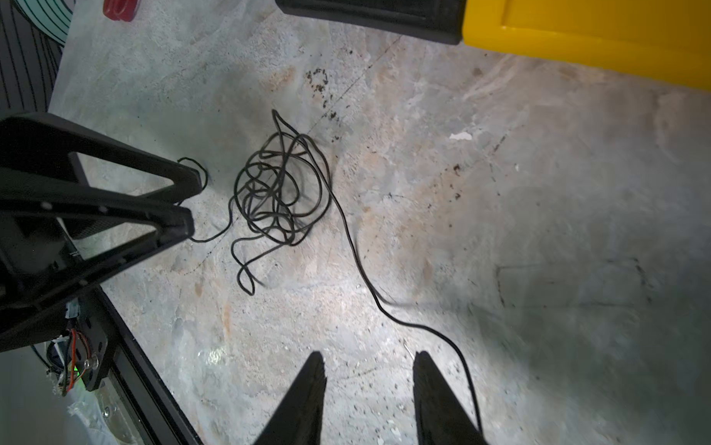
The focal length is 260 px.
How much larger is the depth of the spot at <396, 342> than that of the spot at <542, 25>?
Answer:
5.9 centimeters.
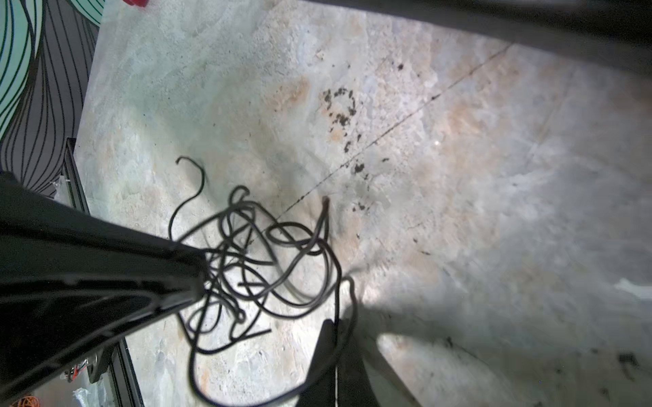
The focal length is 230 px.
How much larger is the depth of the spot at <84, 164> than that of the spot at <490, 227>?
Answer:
27.9 centimeters.
